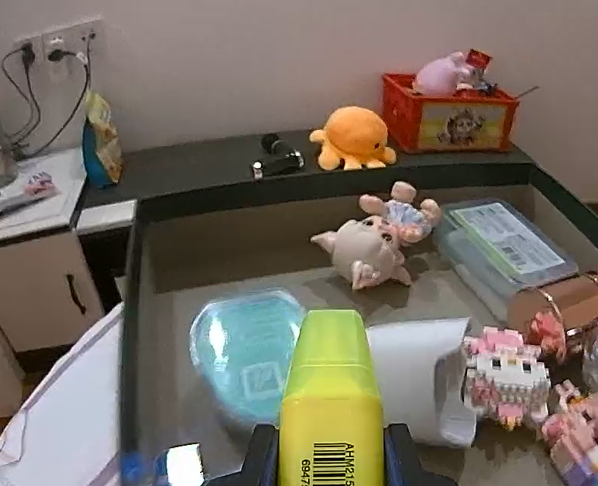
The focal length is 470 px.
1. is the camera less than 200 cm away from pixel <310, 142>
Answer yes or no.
yes
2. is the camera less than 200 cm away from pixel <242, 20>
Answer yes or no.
yes
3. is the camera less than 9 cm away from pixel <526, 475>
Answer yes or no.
no
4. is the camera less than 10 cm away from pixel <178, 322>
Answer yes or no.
no
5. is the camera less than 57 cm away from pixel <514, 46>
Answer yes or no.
no
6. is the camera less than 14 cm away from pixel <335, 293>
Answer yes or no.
no
